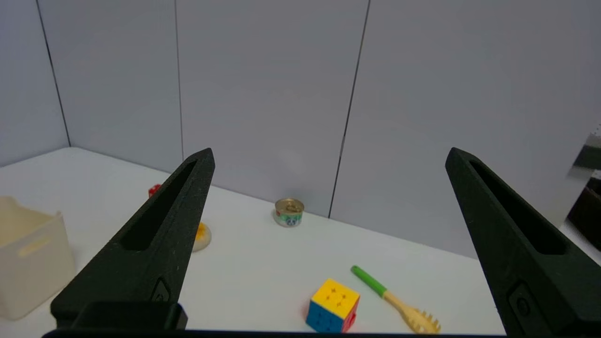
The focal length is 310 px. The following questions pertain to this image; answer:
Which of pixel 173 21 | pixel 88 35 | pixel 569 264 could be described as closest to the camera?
pixel 569 264

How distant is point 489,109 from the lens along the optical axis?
1.697 ft

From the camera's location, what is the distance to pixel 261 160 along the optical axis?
71.2cm

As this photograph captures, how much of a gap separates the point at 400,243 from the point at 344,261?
14.7 centimetres

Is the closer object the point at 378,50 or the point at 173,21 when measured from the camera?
the point at 378,50

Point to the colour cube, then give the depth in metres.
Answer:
(333, 305), 0.429 metres

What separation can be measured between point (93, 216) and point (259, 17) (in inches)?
20.56

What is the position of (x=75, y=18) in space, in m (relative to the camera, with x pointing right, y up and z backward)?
(-0.533, 0.358, -0.706)

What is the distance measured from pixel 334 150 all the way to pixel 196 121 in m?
0.34

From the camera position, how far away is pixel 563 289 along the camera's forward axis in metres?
0.06

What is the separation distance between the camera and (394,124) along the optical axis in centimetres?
58.1

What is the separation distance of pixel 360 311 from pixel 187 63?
1.979ft

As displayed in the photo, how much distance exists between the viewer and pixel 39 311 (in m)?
0.43

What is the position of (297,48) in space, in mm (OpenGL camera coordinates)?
(-11, 233, -577)

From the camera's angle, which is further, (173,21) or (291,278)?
(173,21)

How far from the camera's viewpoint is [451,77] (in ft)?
1.69

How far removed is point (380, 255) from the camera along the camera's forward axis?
2.066 ft

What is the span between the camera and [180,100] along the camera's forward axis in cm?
71.0
